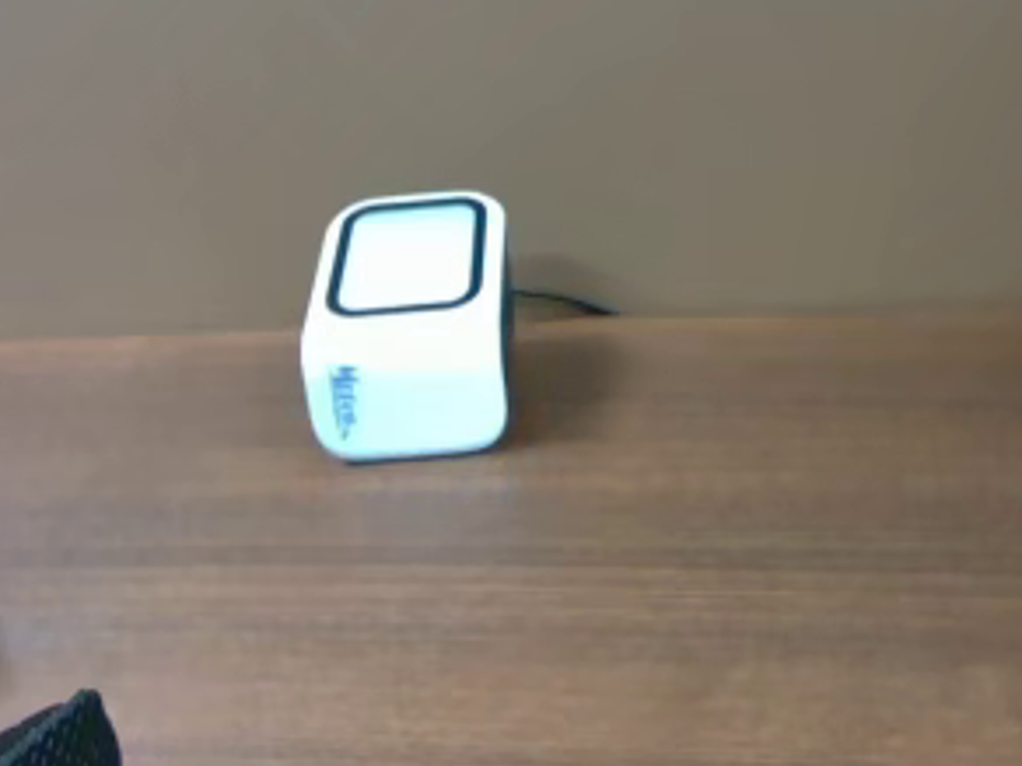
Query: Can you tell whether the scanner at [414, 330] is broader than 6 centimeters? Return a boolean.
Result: true
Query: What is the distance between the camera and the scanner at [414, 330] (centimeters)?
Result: 50.3
